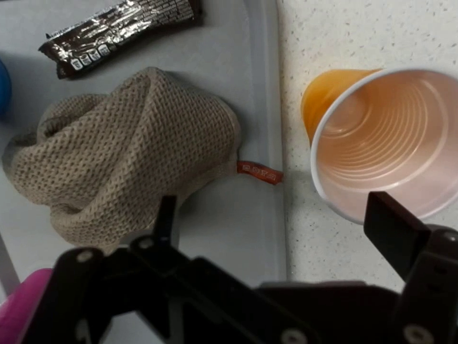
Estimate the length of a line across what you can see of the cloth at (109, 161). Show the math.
Real size ≈ 15.6 cm
Edges: (42, 204), (212, 95)
Size in pixels = sqrt((212 - 42)^2 + (204 - 95)^2) = 202 px
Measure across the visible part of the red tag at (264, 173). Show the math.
Real size ≈ 4.2 cm
Edges: (237, 164), (282, 179)
Size in pixels = sqrt((282 - 237)^2 + (179 - 164)^2) = 47 px
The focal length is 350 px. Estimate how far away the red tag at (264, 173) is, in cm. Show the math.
Distance = focal length * real size / size in pixels = 350 * 4.2 / 47 = 31.3 cm
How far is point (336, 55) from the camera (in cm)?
27.9
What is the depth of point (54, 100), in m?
0.30
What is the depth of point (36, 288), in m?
0.34
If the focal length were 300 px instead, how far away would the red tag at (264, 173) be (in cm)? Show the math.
Distance = focal length * real size / size in pixels = 300 * 4.2 / 47 = 26.8 cm
